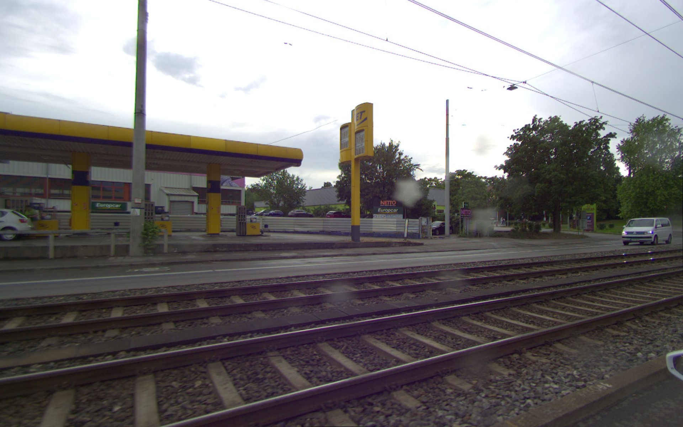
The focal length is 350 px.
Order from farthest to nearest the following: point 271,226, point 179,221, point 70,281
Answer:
point 271,226 > point 179,221 > point 70,281

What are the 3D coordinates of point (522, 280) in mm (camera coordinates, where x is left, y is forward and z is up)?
(-4810, 9457, -1663)

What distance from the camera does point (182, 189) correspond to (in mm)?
40304

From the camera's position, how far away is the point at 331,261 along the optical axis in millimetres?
14546

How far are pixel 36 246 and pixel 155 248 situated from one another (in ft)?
15.1

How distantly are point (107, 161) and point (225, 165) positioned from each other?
294 inches

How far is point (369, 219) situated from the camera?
98.4 ft

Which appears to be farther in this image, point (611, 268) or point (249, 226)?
point (249, 226)

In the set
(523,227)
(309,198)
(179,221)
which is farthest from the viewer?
(309,198)

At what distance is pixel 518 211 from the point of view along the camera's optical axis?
38442mm

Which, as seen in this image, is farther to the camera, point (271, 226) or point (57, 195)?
point (57, 195)

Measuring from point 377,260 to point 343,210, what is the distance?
42.1 meters

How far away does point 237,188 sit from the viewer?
46.3m

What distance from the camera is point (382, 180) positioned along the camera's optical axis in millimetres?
49720

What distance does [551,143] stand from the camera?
34841 mm

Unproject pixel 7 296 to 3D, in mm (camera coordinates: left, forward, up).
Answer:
(7311, 7605, -1668)

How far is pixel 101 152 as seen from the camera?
18.1 m

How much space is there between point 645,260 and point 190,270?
17.7 metres

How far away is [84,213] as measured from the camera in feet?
63.0

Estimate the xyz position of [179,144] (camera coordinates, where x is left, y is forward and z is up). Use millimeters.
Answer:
(8558, 18231, 3578)

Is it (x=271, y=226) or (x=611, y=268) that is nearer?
(x=611, y=268)

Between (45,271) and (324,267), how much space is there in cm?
935

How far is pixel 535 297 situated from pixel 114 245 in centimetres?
1565
